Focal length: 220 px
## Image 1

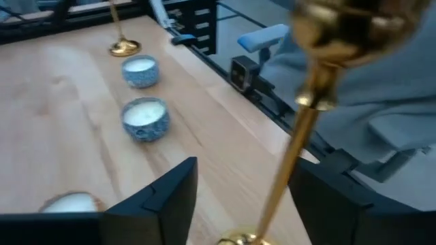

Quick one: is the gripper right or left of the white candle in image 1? Right.
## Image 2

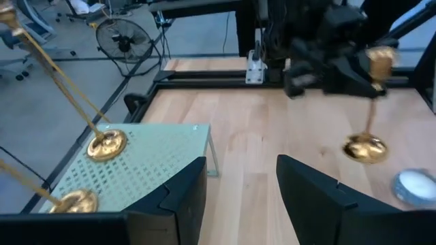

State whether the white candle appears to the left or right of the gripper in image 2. Right.
